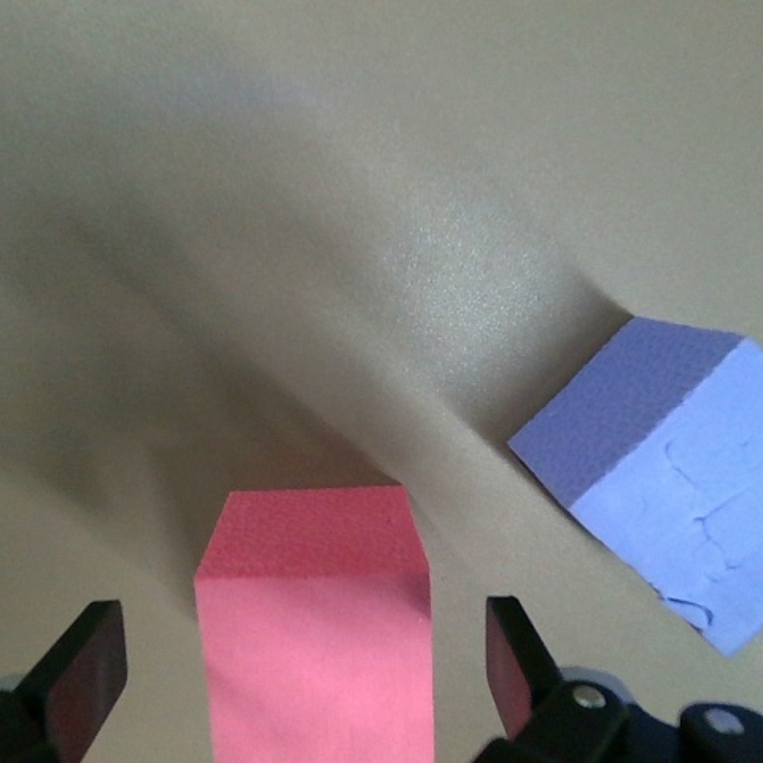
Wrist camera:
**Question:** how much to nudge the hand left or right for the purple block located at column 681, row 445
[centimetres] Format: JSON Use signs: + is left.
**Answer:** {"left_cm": -9}

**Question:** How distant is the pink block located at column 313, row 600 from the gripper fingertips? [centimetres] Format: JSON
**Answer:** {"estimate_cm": 1}

